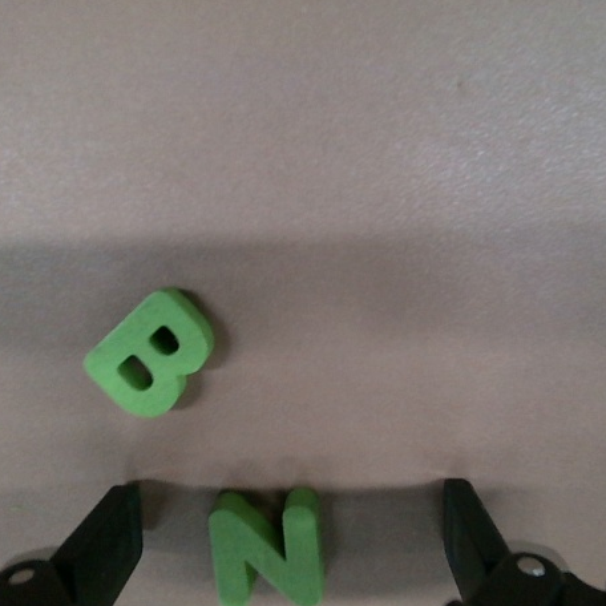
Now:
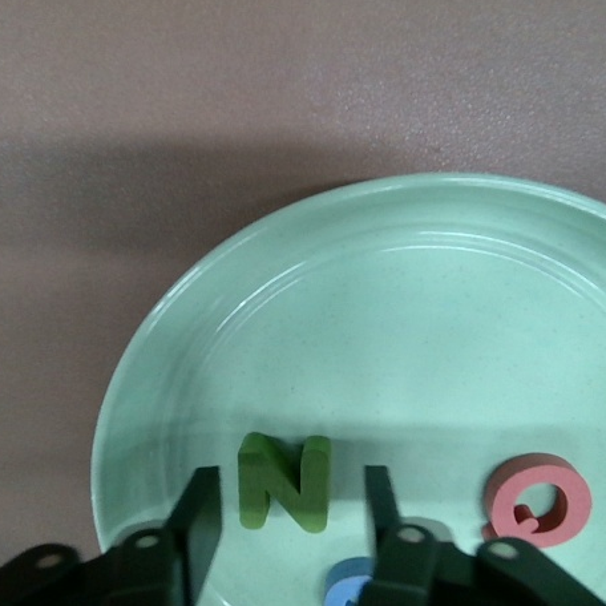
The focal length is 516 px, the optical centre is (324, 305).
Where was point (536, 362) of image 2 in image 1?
out of view
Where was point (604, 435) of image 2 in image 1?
out of view
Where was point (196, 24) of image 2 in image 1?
out of view
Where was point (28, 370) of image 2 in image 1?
out of view
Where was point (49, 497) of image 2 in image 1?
out of view
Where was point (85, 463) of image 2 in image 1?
out of view
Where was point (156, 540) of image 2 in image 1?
on the gripper
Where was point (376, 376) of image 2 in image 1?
out of view
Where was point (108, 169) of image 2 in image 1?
out of view
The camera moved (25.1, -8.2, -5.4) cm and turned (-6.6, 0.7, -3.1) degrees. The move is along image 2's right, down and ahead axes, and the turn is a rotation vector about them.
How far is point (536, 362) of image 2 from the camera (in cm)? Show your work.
Same point in image 1: out of view, so can't triangulate
Depth by eye ≈ 15.9 cm
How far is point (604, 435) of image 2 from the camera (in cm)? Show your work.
Same point in image 1: out of view, so can't triangulate
Depth by eye ≈ 16.4 cm
